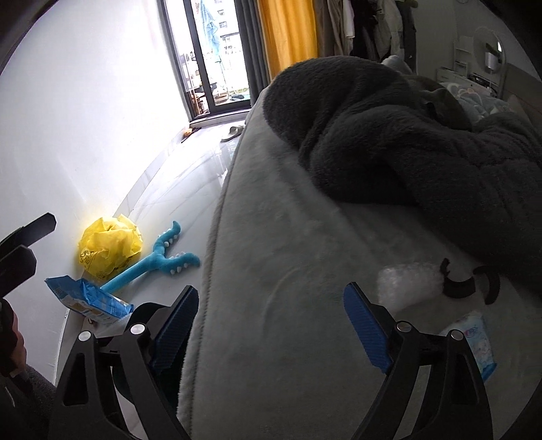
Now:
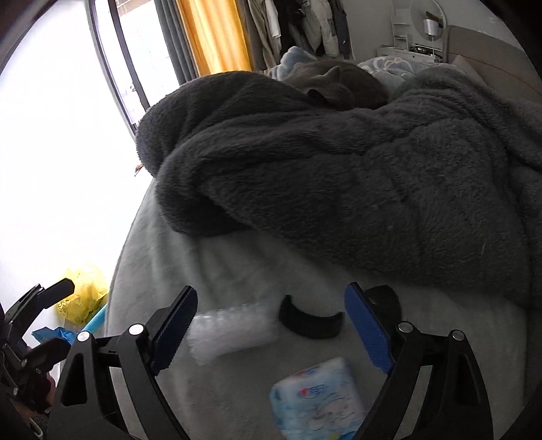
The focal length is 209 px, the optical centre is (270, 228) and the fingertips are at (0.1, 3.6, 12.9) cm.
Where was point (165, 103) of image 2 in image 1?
[322, 66]
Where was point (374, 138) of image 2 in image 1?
[484, 159]
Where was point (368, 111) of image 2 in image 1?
[476, 136]
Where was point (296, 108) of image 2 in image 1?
[424, 115]
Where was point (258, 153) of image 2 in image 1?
[441, 143]
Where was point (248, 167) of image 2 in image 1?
[434, 150]
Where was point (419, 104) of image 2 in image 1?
[506, 142]
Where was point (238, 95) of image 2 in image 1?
[393, 86]
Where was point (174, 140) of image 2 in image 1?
[338, 103]
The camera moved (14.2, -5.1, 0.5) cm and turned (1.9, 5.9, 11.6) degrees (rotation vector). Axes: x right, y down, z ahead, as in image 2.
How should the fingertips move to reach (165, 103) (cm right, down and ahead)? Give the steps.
Same point in image 1: (322, 66)
Lens distortion: too large to triangulate
Depth by eye ≈ 21.1 cm
Right of the camera ≈ -13.8 cm
Down from the camera ≈ -16.3 cm
Offset = (right, down, depth) - fingertips = (-13.8, -16.3, 21.1) - (0.1, 3.6, 12.9) = (-13.9, -19.9, 8.2) cm
Is that point where the fingertips would close? no
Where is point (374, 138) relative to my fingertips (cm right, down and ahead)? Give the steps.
Same point in image 1: (484, 159)
Lens distortion: too large to triangulate
Depth by eye ≈ 18.0 cm
Right of the camera ≈ 10.6 cm
Down from the camera ≈ -9.1 cm
Offset = (right, down, depth) - fingertips = (10.6, -9.1, 18.0) - (0.1, 3.6, 12.9) = (10.5, -12.7, 5.1) cm
Is that point where the fingertips would close? no
